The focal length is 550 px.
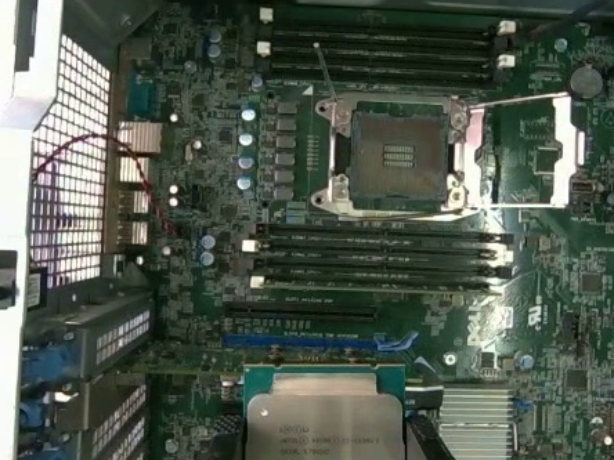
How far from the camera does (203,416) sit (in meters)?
0.33

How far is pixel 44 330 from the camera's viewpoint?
21.7 centimetres

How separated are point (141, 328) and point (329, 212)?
0.413ft

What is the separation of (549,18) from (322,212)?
0.610ft

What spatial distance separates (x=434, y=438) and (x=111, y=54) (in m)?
0.26

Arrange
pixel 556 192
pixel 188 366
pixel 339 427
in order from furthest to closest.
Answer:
pixel 556 192 → pixel 188 366 → pixel 339 427

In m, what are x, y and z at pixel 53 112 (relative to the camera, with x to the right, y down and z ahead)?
(-0.107, -0.050, 0.228)

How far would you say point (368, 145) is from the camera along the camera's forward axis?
12.93 inches

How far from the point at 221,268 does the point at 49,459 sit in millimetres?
144

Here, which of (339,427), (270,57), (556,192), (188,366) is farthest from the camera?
(270,57)

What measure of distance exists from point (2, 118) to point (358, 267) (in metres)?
0.21

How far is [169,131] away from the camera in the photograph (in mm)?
329

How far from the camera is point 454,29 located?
32.8 cm

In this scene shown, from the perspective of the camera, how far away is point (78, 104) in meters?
0.25

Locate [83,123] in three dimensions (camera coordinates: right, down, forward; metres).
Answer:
(-0.108, -0.052, 0.262)

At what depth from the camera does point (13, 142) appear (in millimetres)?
180

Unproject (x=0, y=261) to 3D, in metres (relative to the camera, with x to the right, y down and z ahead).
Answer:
(-0.102, 0.010, 0.181)

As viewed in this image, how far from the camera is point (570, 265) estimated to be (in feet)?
1.09

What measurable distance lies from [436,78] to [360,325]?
0.514ft

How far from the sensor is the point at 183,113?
0.33m

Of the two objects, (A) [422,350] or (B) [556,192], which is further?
(A) [422,350]

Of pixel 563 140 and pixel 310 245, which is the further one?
pixel 310 245
